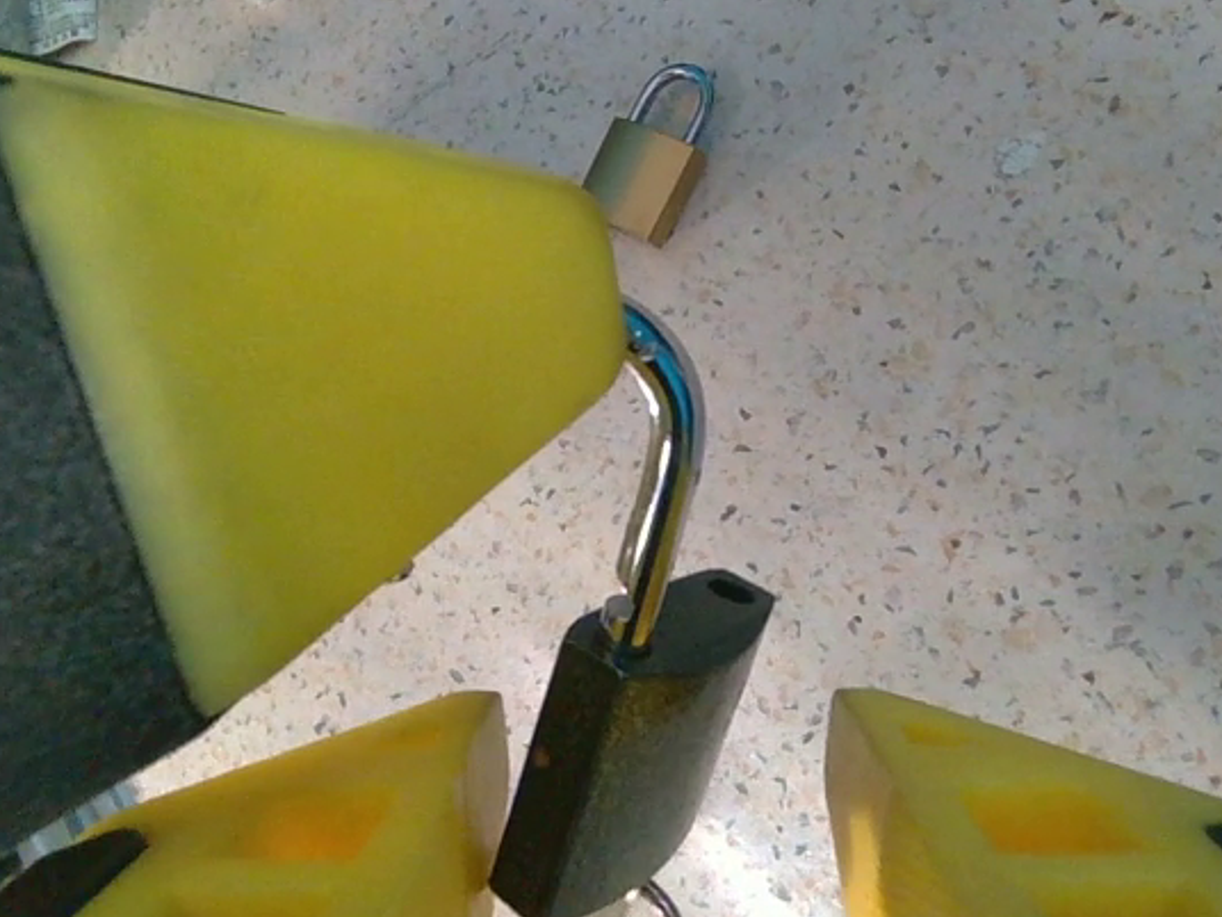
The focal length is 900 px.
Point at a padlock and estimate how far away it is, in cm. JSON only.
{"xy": [653, 669], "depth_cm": 7.9}
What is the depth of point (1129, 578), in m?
0.160
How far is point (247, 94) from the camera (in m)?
0.290
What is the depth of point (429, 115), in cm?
25.3
